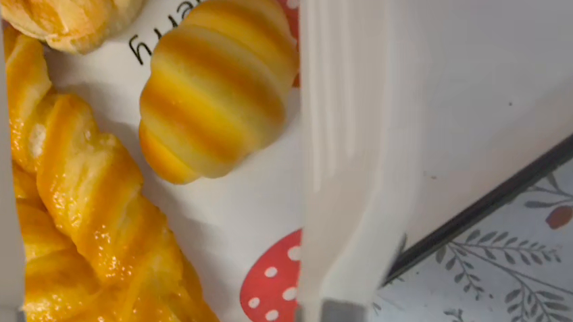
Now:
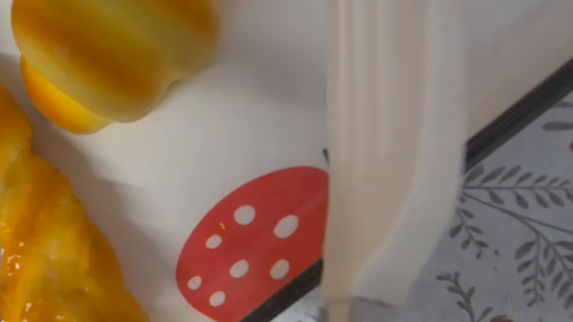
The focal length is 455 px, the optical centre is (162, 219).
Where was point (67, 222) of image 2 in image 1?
[166, 245]
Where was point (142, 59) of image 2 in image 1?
[233, 135]
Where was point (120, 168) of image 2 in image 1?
[202, 211]
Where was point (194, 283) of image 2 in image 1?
[254, 303]
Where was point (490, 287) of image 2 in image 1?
out of view
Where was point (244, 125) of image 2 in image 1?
[299, 187]
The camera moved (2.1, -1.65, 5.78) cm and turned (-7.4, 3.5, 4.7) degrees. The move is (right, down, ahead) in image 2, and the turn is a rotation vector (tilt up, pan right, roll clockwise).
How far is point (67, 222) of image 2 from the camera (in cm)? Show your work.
Match in image 1: (166, 245)
Lens distortion: small
Corrected for the turn = (166, 245) rotated by (7.4, -3.5, -4.7) degrees = (138, 187)
Disparity in x = 138 − 67 = 71 px
Pixels from centre = 138 − 162 = -24 px
Depth = (focal length × move right − pixels from centre × move ahead) ÷ disparity = (455 × 2.1 − (-24) × 5.78) ÷ 71 = (955.5 − (-138.72)) ÷ 71 = 1094.22 ÷ 71 = 15.4 cm
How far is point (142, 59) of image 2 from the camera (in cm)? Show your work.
Match in image 1: (233, 135)
Lens distortion: small, but non-square pixels can throw off triangulation
Estimated depth ≈ 13.7 cm
